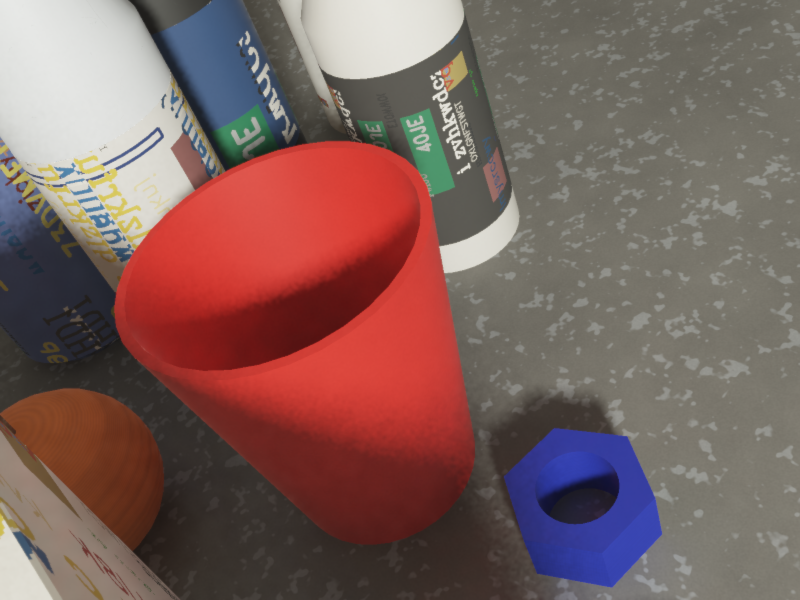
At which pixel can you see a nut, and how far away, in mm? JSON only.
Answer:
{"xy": [599, 539], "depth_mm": 247}

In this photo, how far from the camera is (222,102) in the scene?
36.1cm

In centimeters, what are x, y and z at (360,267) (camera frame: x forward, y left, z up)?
(29.6, 1.3, 1.1)

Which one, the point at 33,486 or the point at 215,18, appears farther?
the point at 215,18

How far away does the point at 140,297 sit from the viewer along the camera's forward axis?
10.04 inches

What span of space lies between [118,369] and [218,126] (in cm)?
11.4

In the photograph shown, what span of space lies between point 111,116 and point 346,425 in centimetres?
12.9

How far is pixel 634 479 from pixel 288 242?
0.423 ft

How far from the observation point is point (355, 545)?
0.961 ft

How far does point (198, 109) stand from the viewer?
36.0 centimetres

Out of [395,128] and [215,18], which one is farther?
[215,18]

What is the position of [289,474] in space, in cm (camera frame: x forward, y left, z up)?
(25.4, 3.1, -4.9)

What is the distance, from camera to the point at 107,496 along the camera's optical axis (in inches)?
11.19

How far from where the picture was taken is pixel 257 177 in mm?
277

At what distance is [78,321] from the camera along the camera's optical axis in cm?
38.2

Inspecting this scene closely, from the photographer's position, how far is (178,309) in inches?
10.64

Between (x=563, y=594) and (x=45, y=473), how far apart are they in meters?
0.146

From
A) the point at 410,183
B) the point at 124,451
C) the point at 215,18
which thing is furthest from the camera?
the point at 215,18
